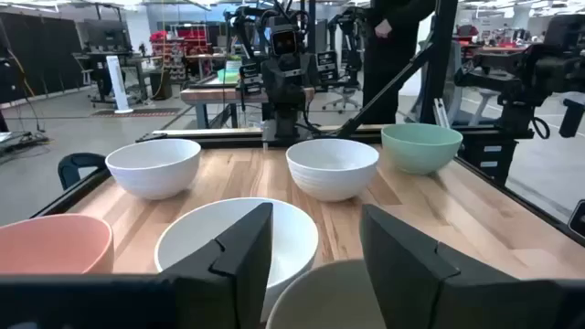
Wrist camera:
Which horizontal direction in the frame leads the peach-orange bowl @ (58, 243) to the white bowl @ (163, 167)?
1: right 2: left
1

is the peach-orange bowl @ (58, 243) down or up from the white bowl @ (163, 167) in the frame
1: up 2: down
2

